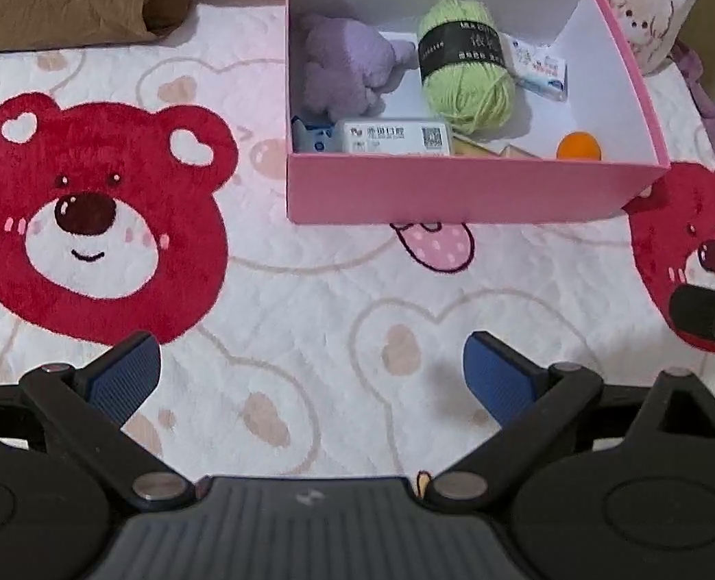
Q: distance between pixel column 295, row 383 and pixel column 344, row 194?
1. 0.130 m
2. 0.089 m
1
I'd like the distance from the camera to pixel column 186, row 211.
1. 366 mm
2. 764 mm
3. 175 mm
1
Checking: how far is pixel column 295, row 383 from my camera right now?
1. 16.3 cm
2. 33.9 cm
2
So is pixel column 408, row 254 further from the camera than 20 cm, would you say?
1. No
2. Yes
2
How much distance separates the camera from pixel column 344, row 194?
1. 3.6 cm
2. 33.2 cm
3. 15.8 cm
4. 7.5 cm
2
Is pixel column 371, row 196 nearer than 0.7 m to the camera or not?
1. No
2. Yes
2
